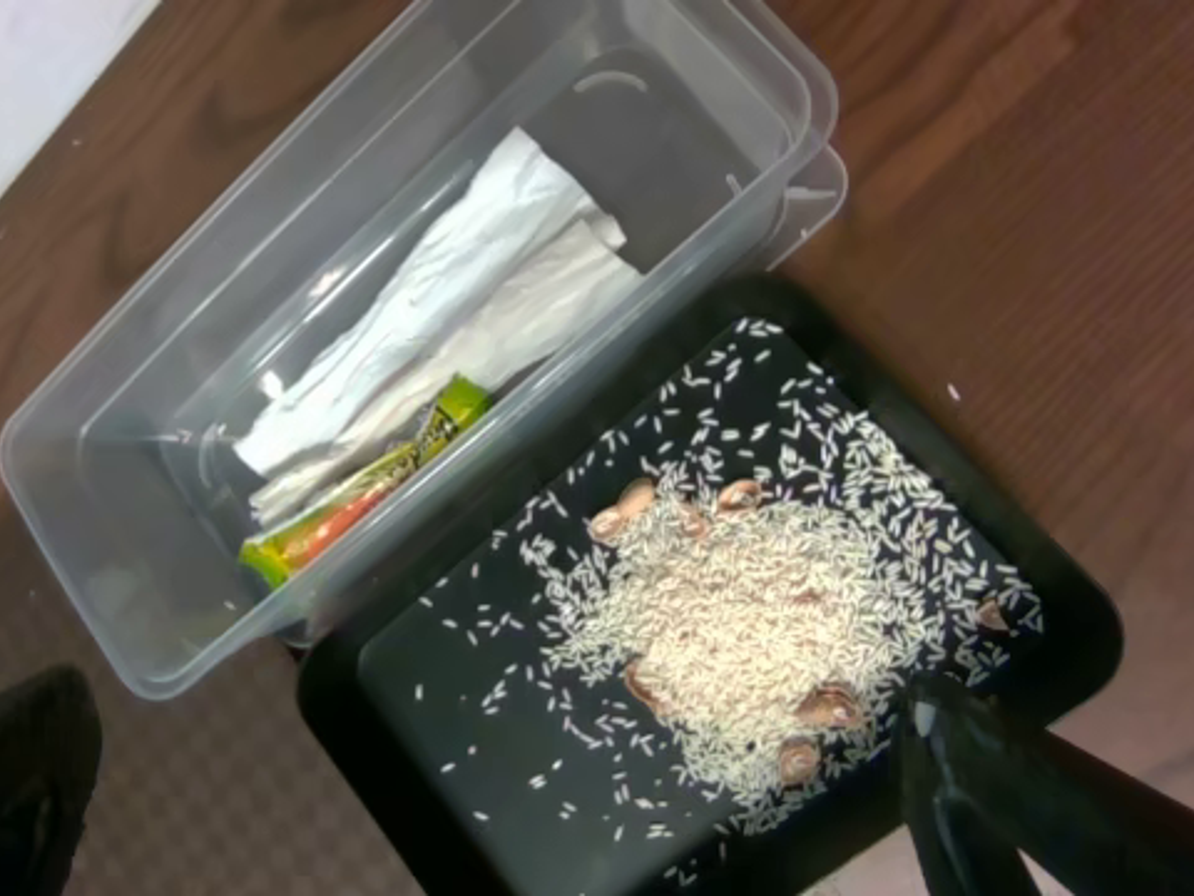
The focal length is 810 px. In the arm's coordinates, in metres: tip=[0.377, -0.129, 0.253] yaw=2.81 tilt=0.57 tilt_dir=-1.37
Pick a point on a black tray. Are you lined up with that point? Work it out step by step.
Black tray: pixel (533, 849)
Going straight down, the gripper lands at: (677, 563)
Gap right in the image ~ -0.064 m
Gap up in the image ~ -0.128 m
Image right, in the arm's axes = (cos(yaw), sin(yaw)) = (cos(2.81), sin(2.81)) = (-0.946, 0.326)
Image up, in the arm's axes = (-sin(yaw), cos(yaw)) = (-0.326, -0.946)
Move = gap right * image right + gap up * image up = -0.064 * (-0.946, 0.326) + (-0.128) * (-0.326, -0.946) = (0.102, 0.100) m
New position = tip + move = (0.377, -0.129) + (0.102, 0.100) = (0.479, -0.029) m
Distance to move = sqrt(0.102**2 + 0.100**2) = 0.143 m
Lined up (within 0.02 m)? 0.143 >= 0.02, so no
